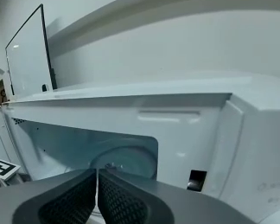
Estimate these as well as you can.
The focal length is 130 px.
How far away from the viewer does the plate at pixel column 126, row 155 sit (centimeters)? -> 37.0 cm
What's the depth of the spot at column 11, row 149 in this frame (centimeters)? -> 18.3 cm
Of the spot at column 105, row 162 and the spot at column 52, row 38, which is a longer way from the camera? -> The spot at column 52, row 38
Check: the spot at column 191, row 119 nearer than 20 cm to camera? True or false? -> True
How far does the spot at column 157, row 214 lie from the point of view of this shot (centimeters)? -> 5.7 cm
